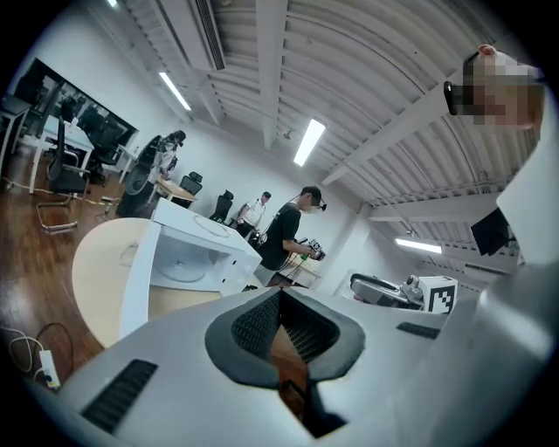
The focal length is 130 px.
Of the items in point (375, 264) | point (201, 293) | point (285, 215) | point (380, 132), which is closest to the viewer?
point (201, 293)

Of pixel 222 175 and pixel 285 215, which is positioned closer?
pixel 285 215

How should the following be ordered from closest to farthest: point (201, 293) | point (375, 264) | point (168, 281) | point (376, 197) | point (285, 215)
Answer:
point (168, 281) < point (201, 293) < point (285, 215) < point (376, 197) < point (375, 264)

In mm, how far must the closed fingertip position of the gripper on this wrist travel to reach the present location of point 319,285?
3617

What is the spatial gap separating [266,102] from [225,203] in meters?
2.203

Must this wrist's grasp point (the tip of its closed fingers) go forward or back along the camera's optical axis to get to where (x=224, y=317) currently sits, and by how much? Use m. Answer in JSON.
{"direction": "back", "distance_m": 0.051}

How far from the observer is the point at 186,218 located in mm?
448

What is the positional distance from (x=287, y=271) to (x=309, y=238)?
40.31 inches

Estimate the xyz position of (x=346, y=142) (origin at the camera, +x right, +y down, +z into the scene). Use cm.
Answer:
(114.9, -141.8, 195.2)

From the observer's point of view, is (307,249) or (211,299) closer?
(211,299)

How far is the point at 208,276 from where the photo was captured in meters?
0.545

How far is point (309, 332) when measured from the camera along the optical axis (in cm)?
6.8

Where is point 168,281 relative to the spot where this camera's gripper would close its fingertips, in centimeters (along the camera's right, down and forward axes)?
(-41.0, 15.4, 25.7)

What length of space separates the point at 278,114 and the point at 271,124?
250 mm

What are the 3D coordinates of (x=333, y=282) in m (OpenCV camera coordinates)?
(1.420, 1.582, 3.247)

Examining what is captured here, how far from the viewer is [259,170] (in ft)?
10.460

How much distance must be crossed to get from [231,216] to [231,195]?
53.5 cm

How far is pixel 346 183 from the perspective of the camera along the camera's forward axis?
10.379 feet

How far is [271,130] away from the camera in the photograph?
8.119 ft

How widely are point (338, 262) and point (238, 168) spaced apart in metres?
3.554

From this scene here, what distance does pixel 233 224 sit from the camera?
3163 mm

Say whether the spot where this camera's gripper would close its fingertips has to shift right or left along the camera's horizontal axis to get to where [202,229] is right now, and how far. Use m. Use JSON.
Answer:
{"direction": "left", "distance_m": 0.307}

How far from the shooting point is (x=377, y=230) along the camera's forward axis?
3.395m

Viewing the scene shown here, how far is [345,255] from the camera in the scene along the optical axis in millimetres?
3230

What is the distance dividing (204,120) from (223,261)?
4.448 meters

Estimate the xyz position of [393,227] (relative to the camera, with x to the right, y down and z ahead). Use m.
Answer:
(3.486, 0.112, 3.345)

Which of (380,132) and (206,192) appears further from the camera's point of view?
(206,192)
